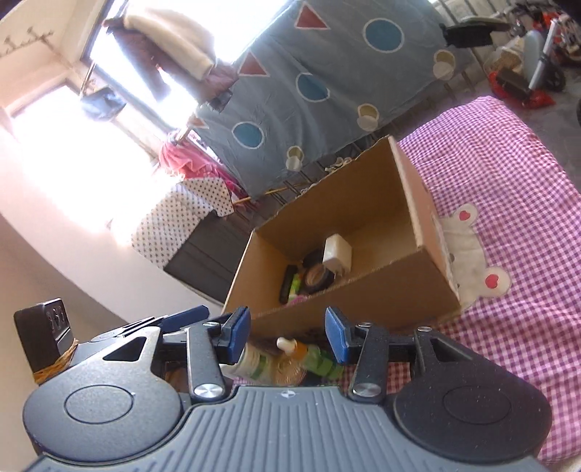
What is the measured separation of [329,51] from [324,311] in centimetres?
139.9

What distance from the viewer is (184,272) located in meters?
1.188

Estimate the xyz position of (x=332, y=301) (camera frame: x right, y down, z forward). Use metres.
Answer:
(0.040, 0.047, 0.239)

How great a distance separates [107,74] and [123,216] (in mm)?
1381

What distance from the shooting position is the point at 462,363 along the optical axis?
0.197ft

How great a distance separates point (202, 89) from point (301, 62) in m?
0.582

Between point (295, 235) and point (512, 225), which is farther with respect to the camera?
point (295, 235)

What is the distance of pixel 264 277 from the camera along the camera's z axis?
18.40 inches

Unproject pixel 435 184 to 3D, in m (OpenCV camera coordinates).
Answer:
(0.220, -0.095, 0.358)

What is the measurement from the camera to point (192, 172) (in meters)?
1.804

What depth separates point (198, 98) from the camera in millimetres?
1010

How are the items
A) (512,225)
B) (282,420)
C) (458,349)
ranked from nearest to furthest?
(282,420), (458,349), (512,225)

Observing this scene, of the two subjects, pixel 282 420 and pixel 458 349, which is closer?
pixel 282 420

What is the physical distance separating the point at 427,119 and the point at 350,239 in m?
1.334

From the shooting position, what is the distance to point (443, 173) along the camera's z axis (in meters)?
0.355

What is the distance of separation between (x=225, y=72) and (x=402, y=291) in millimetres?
1325

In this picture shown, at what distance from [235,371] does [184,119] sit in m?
1.910

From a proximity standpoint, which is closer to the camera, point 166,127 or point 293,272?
point 293,272

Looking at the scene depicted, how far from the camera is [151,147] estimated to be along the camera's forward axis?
76.05 inches

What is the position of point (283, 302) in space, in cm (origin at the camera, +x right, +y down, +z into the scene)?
(-0.8, 9.2, 45.6)

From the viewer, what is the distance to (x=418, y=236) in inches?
7.41

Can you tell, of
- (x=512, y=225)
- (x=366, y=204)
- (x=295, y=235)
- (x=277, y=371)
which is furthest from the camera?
(x=295, y=235)

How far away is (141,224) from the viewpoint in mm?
1107
